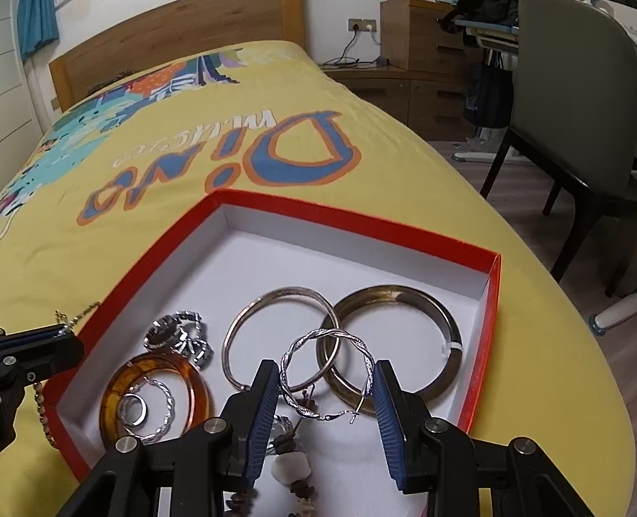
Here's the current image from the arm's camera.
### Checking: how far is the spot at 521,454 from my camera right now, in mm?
51 mm from the camera.

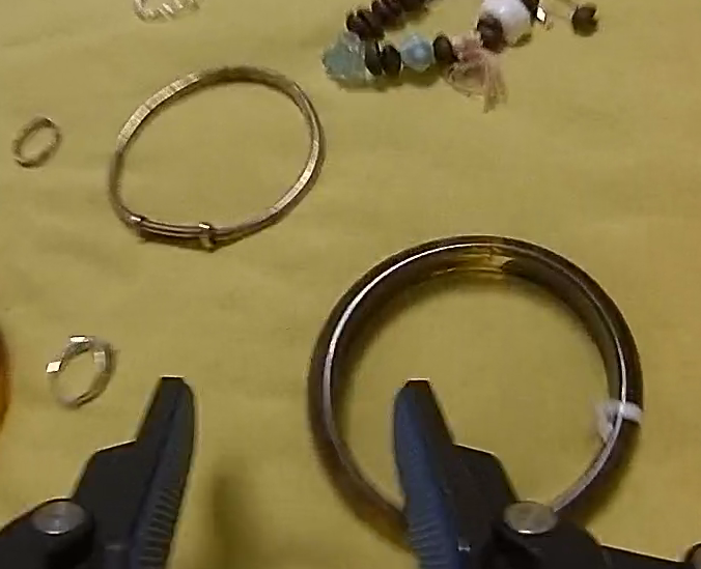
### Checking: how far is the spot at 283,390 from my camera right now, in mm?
148 mm from the camera.

